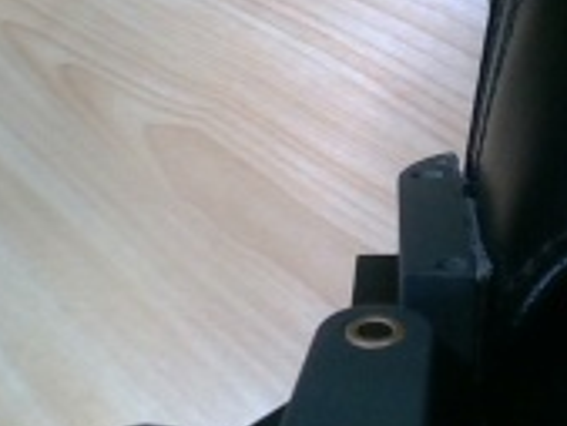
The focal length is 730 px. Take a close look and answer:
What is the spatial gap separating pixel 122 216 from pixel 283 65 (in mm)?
82

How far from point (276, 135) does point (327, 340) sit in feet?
0.573

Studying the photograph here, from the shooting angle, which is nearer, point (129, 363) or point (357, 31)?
point (357, 31)

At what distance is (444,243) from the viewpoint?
0.084m

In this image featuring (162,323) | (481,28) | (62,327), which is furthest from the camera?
(62,327)

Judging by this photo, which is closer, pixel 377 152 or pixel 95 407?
pixel 377 152

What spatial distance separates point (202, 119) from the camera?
26.4 cm

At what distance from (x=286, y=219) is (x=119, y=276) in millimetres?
73

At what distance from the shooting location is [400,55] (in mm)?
221

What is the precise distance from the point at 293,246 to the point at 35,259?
119 mm

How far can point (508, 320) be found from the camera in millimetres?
78

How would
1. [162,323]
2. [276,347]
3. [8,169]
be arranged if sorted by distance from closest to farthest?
1. [276,347]
2. [162,323]
3. [8,169]

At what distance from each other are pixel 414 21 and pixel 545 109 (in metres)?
0.147

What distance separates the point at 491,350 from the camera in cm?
8.1

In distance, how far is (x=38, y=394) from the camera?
0.944 feet

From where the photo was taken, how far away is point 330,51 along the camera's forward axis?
237 millimetres

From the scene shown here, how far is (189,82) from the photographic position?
27.1 centimetres

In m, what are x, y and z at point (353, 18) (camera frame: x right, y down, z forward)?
(0.023, -0.063, 0.233)

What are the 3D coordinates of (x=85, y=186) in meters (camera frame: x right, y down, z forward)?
(-0.072, -0.011, 0.292)

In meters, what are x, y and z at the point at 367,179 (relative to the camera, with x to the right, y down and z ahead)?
(0.026, -0.010, 0.221)

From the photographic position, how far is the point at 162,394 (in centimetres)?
25.3

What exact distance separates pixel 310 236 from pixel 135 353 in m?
0.078

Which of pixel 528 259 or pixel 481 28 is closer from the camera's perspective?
pixel 528 259
